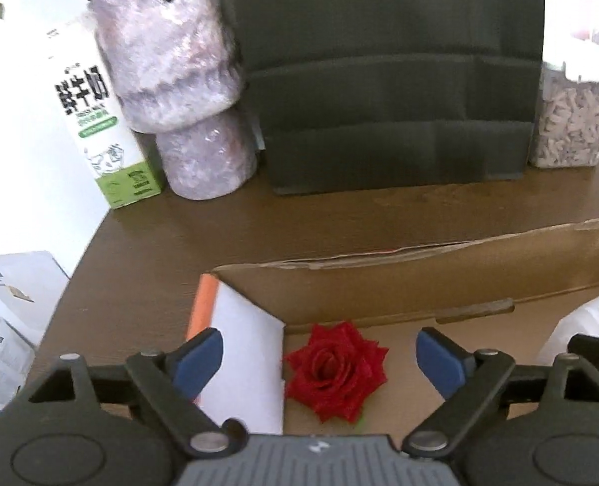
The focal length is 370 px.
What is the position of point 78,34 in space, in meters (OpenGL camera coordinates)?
(-0.227, 0.209, -0.284)

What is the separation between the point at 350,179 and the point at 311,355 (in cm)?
19.9

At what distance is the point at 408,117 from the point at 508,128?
0.314ft

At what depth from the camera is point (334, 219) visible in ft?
1.094

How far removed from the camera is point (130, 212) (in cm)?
40.8

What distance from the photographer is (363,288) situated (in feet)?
0.710

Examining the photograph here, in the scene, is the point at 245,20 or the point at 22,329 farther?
the point at 22,329

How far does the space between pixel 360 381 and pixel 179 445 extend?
0.496 ft

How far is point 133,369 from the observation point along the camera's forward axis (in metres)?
0.087

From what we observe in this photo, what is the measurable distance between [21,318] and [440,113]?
1.246 meters

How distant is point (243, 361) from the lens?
19.9 centimetres

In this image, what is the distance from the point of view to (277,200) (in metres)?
0.369

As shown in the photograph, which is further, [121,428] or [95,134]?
[95,134]

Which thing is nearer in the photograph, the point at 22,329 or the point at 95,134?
the point at 95,134

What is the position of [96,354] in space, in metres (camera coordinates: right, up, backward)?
(-0.173, -0.094, -0.272)

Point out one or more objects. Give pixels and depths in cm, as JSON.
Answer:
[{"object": "mottled lilac vase", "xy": [169, 73], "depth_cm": 27.9}, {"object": "green-and-white milk carton", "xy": [99, 117], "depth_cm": 34.1}, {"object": "brown cardboard box", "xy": [449, 267], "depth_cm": 20.3}, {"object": "deep red rose", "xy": [336, 372], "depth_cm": 19.3}]

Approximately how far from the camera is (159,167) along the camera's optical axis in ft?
1.362

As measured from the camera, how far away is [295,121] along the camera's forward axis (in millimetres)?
318
